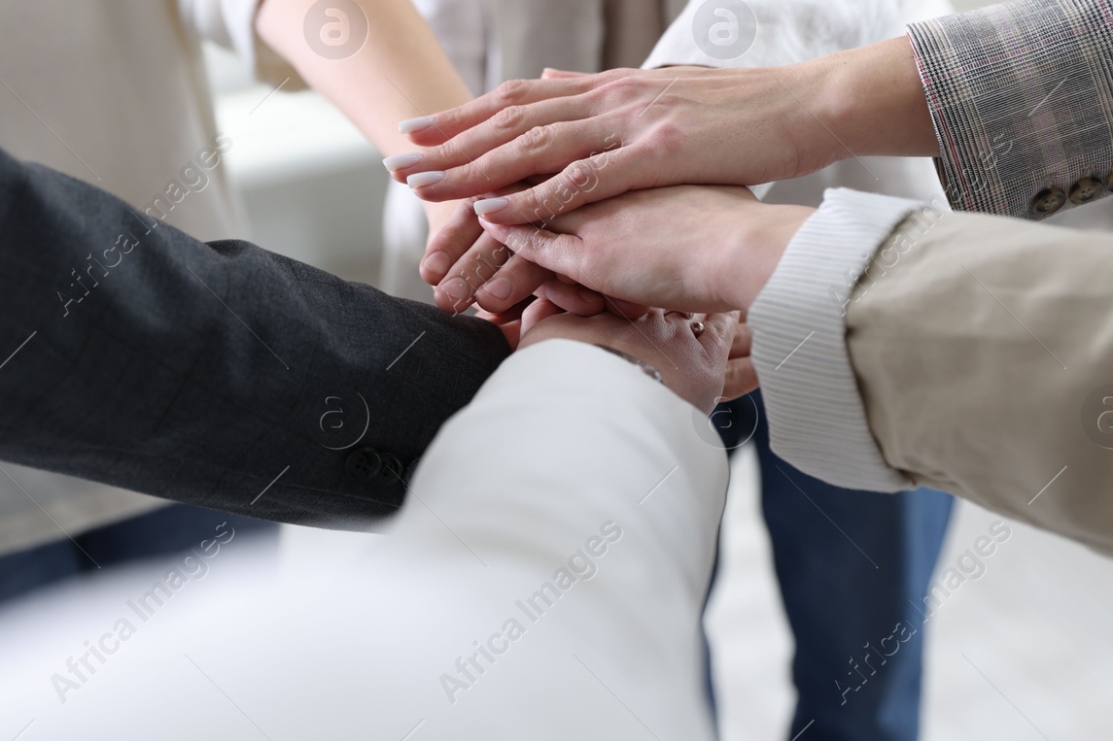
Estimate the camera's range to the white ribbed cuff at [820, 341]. 511 mm.
